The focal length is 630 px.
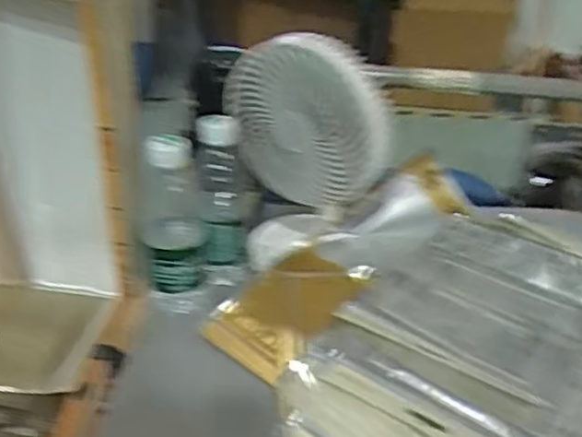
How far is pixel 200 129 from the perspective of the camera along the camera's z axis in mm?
609

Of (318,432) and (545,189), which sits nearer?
(318,432)

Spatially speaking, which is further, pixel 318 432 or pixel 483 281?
pixel 483 281

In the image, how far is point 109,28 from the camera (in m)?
0.55

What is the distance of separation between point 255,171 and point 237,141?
3.5 centimetres

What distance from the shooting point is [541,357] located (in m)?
0.51

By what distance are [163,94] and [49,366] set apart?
2.24 meters

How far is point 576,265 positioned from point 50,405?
50.3 centimetres

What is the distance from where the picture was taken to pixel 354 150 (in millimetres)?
564

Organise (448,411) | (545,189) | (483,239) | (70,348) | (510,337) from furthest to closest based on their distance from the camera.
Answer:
(545,189) > (483,239) > (70,348) > (510,337) > (448,411)

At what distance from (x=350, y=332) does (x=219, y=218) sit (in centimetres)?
20.4

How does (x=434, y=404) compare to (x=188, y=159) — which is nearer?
(x=434, y=404)

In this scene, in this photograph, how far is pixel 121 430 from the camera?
1.779 ft

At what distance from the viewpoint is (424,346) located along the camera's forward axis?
488mm

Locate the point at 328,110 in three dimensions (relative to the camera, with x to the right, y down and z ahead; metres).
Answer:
(0.032, -0.094, 0.544)

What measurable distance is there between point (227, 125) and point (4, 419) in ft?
1.11

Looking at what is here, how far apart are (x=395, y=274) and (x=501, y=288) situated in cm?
10.1

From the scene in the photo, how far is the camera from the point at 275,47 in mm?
564

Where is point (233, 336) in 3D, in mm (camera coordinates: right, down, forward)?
(-54, 111, 595)

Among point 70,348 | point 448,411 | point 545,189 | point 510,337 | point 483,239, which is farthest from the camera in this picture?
point 545,189

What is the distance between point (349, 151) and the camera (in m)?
0.56

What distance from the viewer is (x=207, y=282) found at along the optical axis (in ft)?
2.19

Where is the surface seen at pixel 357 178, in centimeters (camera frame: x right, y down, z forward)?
(6.1, -3.7, 57.5)
